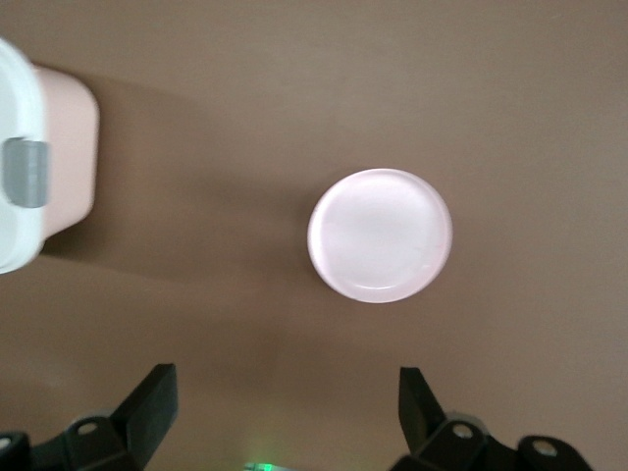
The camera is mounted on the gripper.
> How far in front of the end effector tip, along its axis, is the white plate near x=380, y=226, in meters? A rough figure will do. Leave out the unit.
0.36
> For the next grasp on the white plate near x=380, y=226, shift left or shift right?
right
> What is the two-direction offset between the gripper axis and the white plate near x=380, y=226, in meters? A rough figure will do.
right 0.10; up 0.03
